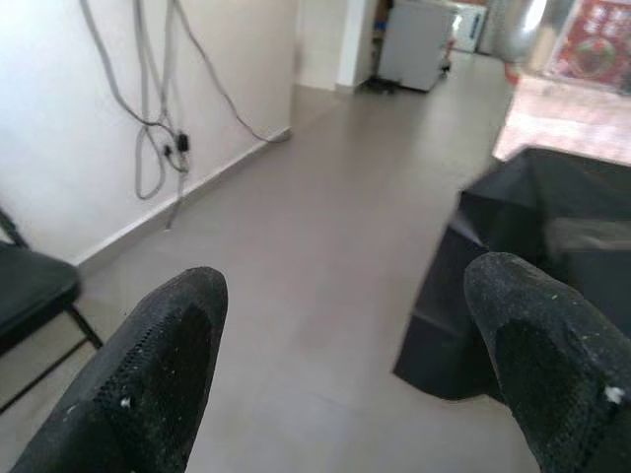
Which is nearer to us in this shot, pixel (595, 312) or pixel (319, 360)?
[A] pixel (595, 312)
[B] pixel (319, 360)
A
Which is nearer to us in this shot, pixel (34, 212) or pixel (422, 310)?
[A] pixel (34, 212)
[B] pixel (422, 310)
B
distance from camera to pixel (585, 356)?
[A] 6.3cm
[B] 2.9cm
A
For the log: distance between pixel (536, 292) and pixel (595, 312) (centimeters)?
1.0cm
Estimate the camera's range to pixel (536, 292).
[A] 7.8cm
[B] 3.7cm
A
